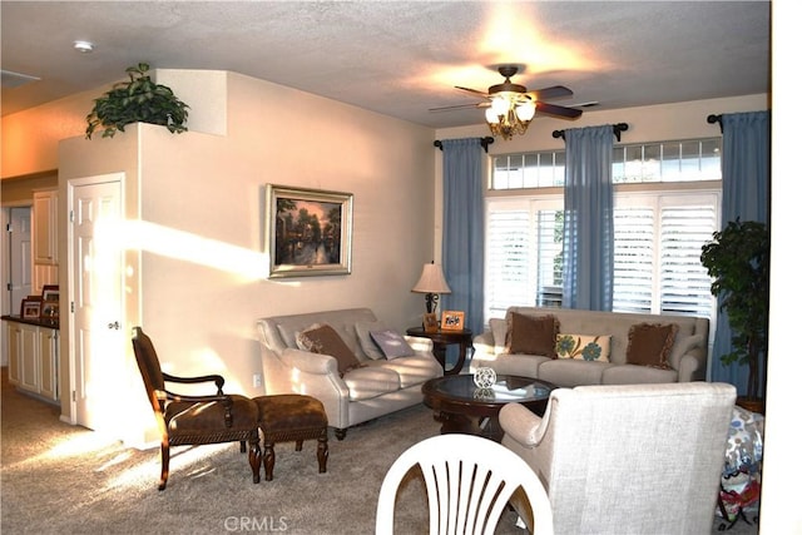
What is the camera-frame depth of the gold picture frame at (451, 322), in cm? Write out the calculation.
Edges: (440, 320), (465, 320)
Actual size parallel to the image plane ≈ 26.3 cm
Size in the image = 465 − 440 = 25 px
Focal length ≈ 640 px
Distance from the camera = focal length × actual size / size in the image = 640 × 26.3 / 25 = 673.3 cm
